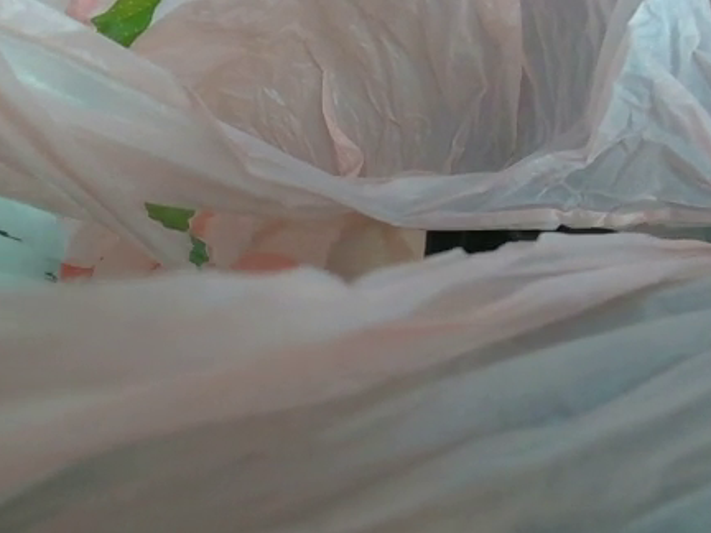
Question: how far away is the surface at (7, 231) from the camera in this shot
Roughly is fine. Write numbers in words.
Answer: nineteen centimetres

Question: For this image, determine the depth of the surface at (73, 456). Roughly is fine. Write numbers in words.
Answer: nine centimetres

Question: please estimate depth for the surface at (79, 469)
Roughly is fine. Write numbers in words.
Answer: nine centimetres

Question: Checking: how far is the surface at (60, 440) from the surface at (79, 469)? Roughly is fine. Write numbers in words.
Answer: one centimetre

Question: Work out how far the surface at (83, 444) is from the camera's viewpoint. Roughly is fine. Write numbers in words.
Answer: ten centimetres

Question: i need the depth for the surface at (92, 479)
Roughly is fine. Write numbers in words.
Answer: ten centimetres

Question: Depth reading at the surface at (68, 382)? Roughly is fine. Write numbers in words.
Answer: nine centimetres

